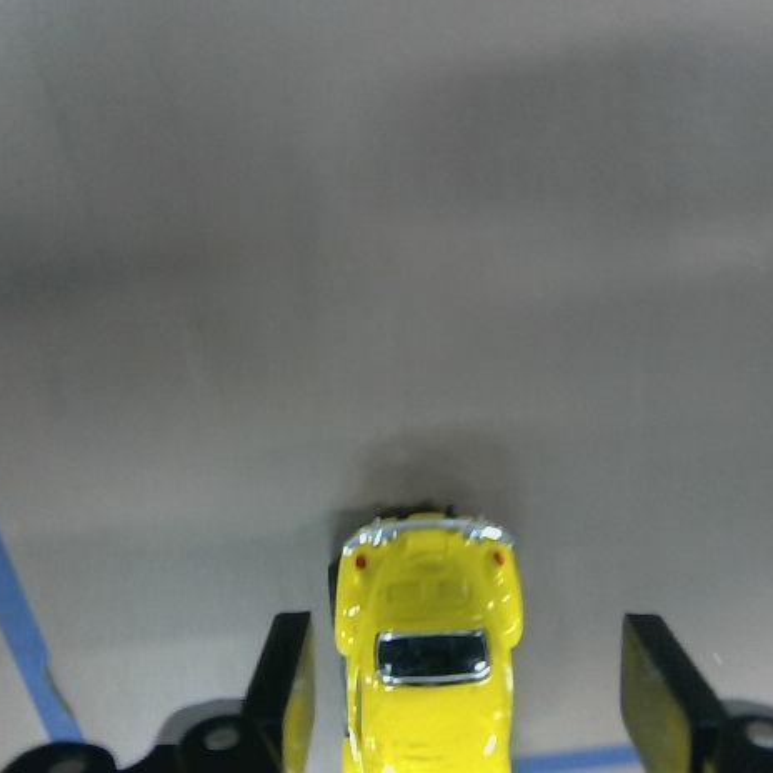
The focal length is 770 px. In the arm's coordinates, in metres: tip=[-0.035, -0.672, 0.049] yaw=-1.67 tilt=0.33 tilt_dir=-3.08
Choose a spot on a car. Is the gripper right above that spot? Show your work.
Car: pixel (423, 582)
Where the gripper would land: (452, 585)
Gap right in the picture: about -0.007 m
Gap up in the picture: about -0.001 m
Picture right, in the arm's axes = (cos(yaw), sin(yaw)) = (cos(-1.67), sin(-1.67)) = (-0.099, -0.995)
Picture up, in the arm's axes = (-sin(yaw), cos(yaw)) = (0.995, -0.099)
Move = gap right * picture right + gap up * picture up = -0.007 * (-0.099, -0.995) + (-0.001) * (0.995, -0.099) = (0.000, 0.007) m
Goal = tip + move = (-0.035, -0.672) + (0.000, 0.007) = (-0.035, -0.665) m
Distance to move = sqrt(0.000^2 + 0.007^2) = 0.007 m
Lined up (within 0.02 m)? 0.007 < 0.02, so yes
